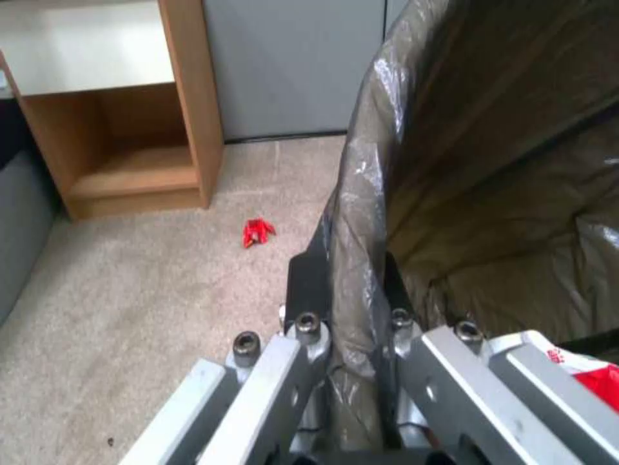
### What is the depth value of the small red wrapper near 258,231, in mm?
839 mm

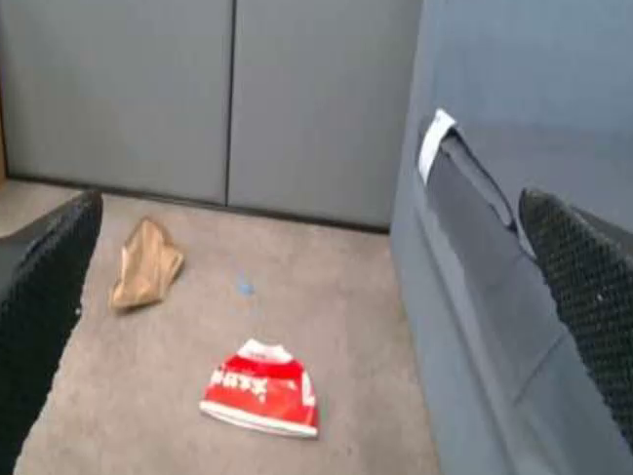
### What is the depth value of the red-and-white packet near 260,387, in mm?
728 mm

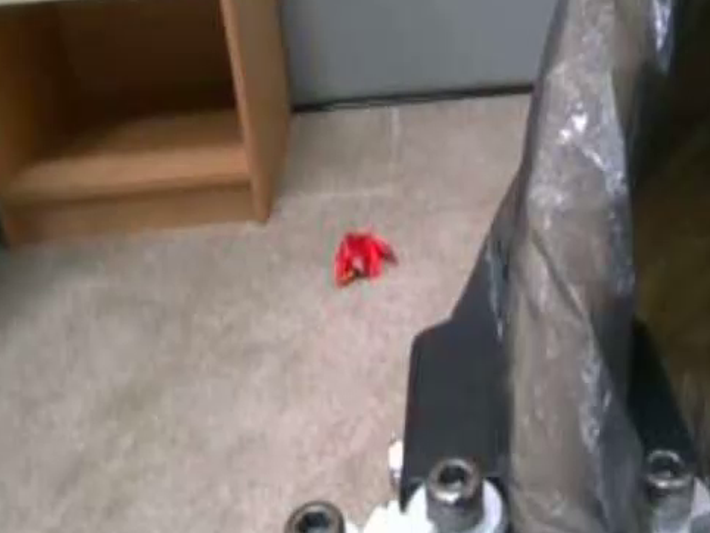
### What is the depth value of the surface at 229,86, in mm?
1386 mm

